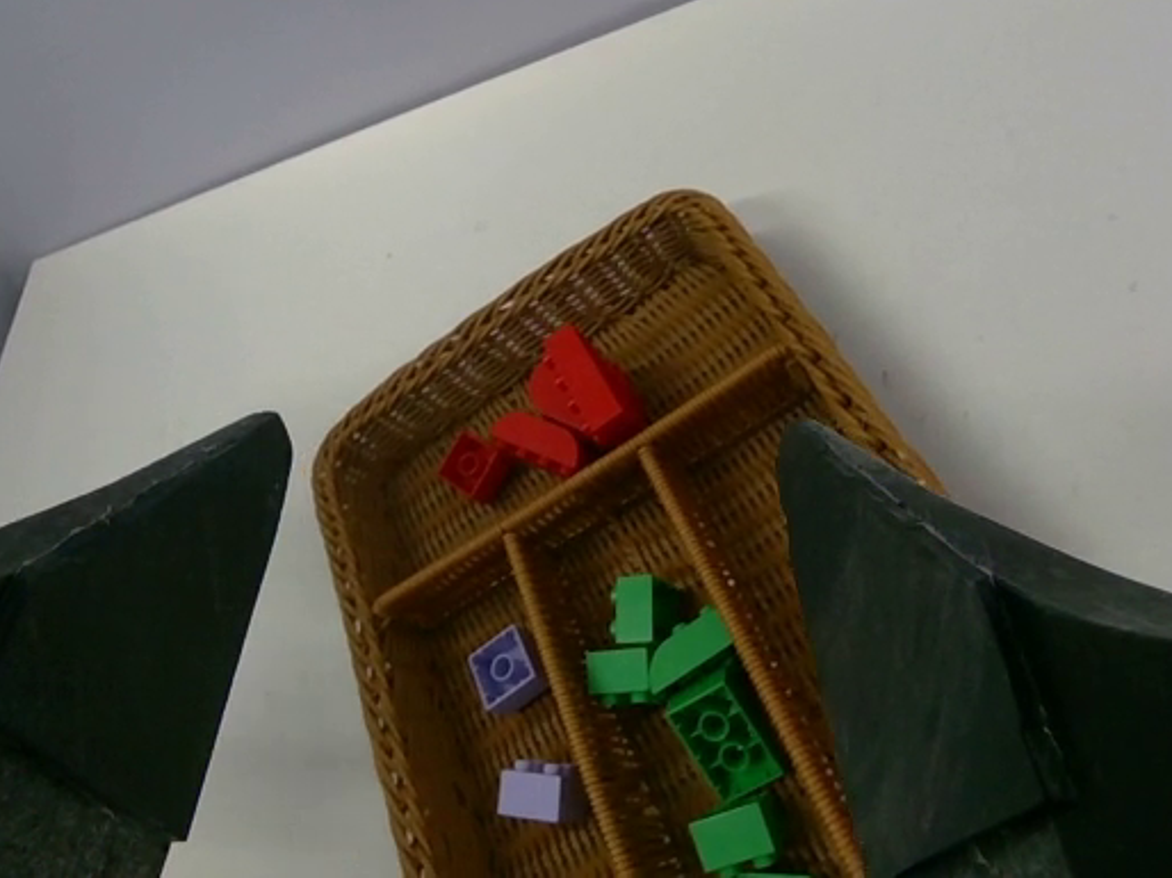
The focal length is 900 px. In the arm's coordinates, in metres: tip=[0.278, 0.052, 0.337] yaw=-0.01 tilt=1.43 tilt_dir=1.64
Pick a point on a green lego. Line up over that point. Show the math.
Green lego: pixel (712, 712)
Going straight down, the gripper lands at: (908, 698)
Offset right in the picture: about -0.077 m
Offset up in the picture: about -0.006 m
Picture right, in the arm's axes = (cos(yaw), sin(yaw)) = (cos(-0.01), sin(-0.01)) = (1.000, -0.010)
Picture up, in the arm's axes = (-sin(yaw), cos(yaw)) = (0.010, 1.000)
Move = offset right * picture right + offset up * picture up = -0.077 * (1.000, -0.010) + (-0.006) * (0.010, 1.000) = (-0.077, -0.005) m
Goal = tip + move = (0.278, 0.052) + (-0.077, -0.005) = (0.201, 0.047) m
Length of the move = sqrt((-0.077)^2 + (-0.005)^2) = 0.077 m
Already lined up (within 0.02 m)? 0.077 >= 0.02, so no
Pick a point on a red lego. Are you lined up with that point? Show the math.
Red lego: pixel (475, 466)
Going straight down, the gripper lands at: (908, 698)
Offset right in the picture: about -0.211 m
Offset up in the picture: about 0.135 m
Picture right, in the arm's axes = (cos(yaw), sin(yaw)) = (cos(-0.01), sin(-0.01)) = (1.000, -0.010)
Picture up, in the arm's axes = (-sin(yaw), cos(yaw)) = (0.010, 1.000)
Move = offset right * picture right + offset up * picture up = -0.211 * (1.000, -0.010) + 0.135 * (0.010, 1.000) = (-0.210, 0.137) m
Goal = tip + move = (0.278, 0.052) + (-0.210, 0.137) = (0.068, 0.189) m
Length of the move = sqrt((-0.210)^2 + 0.137^2) = 0.251 m
Lined up (within 0.02 m)? 0.251 >= 0.02, so no
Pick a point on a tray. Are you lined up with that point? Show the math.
Tray: pixel (671, 286)
Going straight down, the gripper lands at: (908, 698)
Offset right in the picture: about -0.090 m
Offset up in the picture: about 0.232 m
Picture right, in the arm's axes = (cos(yaw), sin(yaw)) = (cos(-0.01), sin(-0.01)) = (1.000, -0.010)
Picture up, in the arm's axes = (-sin(yaw), cos(yaw)) = (0.010, 1.000)
Move = offset right * picture right + offset up * picture up = -0.090 * (1.000, -0.010) + 0.232 * (0.010, 1.000) = (-0.088, 0.233) m
Goal = tip + move = (0.278, 0.052) + (-0.088, 0.233) = (0.190, 0.285) m
Length of the move = sqrt((-0.088)^2 + 0.233^2) = 0.249 m
Lined up (within 0.02 m)? 0.249 >= 0.02, so no
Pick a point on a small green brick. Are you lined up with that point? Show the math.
Small green brick: pixel (742, 838)
Going straight down, the gripper lands at: (908, 698)
Offset right in the picture: about -0.068 m
Offset up in the picture: about -0.055 m
Picture right, in the arm's axes = (cos(yaw), sin(yaw)) = (cos(-0.01), sin(-0.01)) = (1.000, -0.010)
Picture up, in the arm's axes = (-sin(yaw), cos(yaw)) = (0.010, 1.000)
Move = offset right * picture right + offset up * picture up = -0.068 * (1.000, -0.010) + (-0.055) * (0.010, 1.000) = (-0.069, -0.054) m
Goal = tip + move = (0.278, 0.052) + (-0.069, -0.054) = (0.209, -0.002) m
Length of the move = sqrt((-0.069)^2 + (-0.054)^2) = 0.088 m
Lined up (within 0.02 m)? 0.088 >= 0.02, so no
